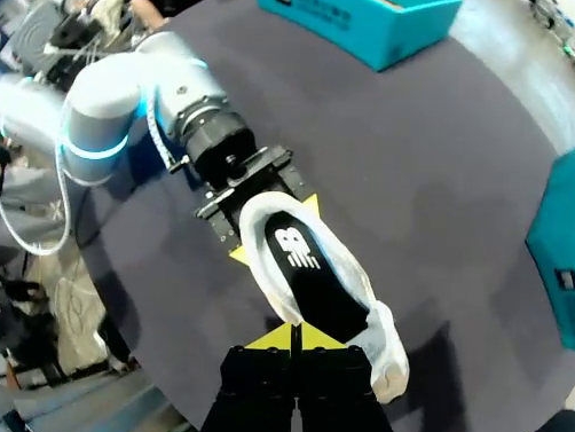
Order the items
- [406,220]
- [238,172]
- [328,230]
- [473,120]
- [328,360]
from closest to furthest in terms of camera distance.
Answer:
[328,360], [328,230], [238,172], [406,220], [473,120]

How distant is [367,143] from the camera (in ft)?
1.089

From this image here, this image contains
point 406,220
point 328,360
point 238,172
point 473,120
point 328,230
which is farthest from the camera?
point 473,120

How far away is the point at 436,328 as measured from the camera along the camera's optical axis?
0.269 m

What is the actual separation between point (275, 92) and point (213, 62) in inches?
6.64

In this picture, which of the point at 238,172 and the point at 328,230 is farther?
the point at 238,172

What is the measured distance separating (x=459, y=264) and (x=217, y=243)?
35.3cm

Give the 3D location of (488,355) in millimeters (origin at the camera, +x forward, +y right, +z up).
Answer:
(244, 335, -226)

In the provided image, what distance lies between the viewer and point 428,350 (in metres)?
0.263

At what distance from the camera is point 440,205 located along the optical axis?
0.996ft

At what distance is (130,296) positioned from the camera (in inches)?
12.49

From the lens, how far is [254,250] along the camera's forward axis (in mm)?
232

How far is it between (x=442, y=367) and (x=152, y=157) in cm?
57.9

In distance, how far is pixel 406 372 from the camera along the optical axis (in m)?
0.206

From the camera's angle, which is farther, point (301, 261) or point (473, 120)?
point (473, 120)

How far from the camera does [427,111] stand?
1.105 ft

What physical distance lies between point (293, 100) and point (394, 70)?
206 mm

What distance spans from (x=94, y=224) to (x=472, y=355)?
70.3 cm

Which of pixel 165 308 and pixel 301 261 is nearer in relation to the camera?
pixel 301 261

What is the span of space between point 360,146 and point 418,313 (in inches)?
9.96

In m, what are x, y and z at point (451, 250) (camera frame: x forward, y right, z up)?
(0.289, 0.238, -0.046)

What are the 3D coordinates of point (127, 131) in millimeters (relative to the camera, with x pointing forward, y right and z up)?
(265, -220, 121)

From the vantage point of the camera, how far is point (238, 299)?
0.303m
